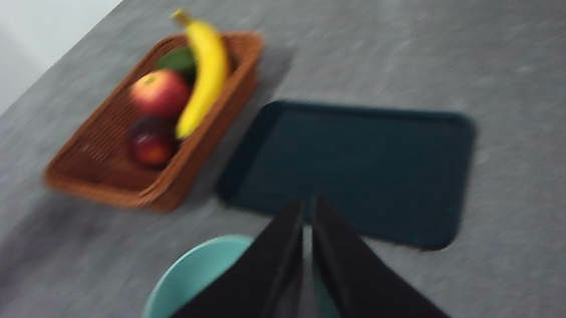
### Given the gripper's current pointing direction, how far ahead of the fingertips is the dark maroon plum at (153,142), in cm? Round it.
37

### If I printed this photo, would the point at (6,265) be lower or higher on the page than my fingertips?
Lower.

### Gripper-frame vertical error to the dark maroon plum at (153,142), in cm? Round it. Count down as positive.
16

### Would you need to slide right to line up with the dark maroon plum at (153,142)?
Nope.

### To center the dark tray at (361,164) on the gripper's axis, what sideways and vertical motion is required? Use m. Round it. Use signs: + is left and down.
-0.06, 0.16

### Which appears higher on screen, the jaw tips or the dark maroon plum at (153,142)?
The dark maroon plum at (153,142).

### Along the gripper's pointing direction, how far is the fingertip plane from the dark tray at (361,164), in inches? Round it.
13

